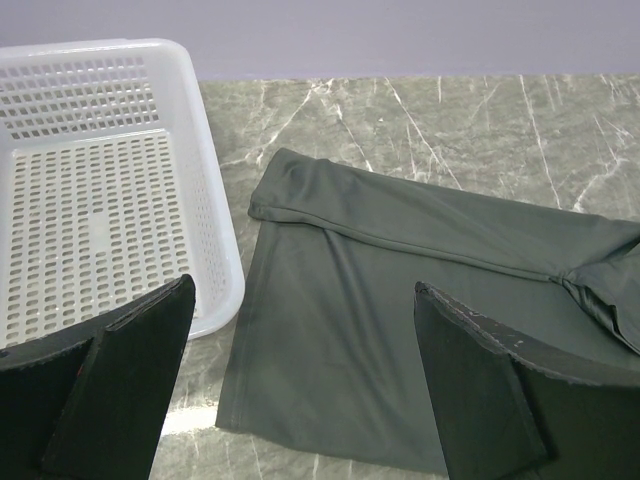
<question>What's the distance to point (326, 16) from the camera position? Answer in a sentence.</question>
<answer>Point (326, 16) appears at a camera distance of 20.5 in.</answer>
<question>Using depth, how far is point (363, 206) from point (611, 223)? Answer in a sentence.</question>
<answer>distance from point (363, 206) to point (611, 223) is roughly 12.9 in</answer>
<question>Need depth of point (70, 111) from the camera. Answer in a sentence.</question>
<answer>Measured from the camera, point (70, 111) is 17.8 in away.</answer>
